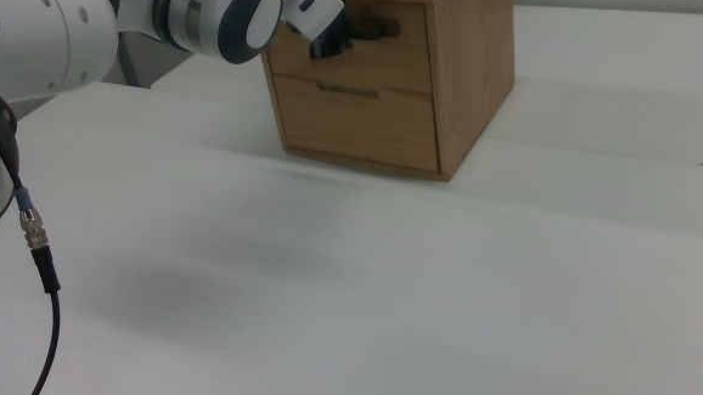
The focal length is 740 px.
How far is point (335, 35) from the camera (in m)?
1.064
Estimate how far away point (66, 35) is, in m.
0.625
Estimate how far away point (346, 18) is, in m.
1.105
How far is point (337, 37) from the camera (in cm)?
106.7
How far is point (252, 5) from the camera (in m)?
0.827
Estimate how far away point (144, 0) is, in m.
0.854
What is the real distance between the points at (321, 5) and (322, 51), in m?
0.123
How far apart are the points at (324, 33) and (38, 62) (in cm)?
48.0
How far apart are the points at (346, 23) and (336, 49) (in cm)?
7.5
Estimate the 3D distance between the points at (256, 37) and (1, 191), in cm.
37.3
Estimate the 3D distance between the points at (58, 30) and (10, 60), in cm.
4.9
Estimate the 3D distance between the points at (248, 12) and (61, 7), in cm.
23.8
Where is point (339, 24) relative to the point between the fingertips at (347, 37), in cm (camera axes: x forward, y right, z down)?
-0.6, -1.1, -1.8
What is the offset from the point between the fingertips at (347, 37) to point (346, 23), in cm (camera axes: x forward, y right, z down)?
-1.1, -0.1, -1.8
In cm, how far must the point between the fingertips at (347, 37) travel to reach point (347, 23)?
2.2
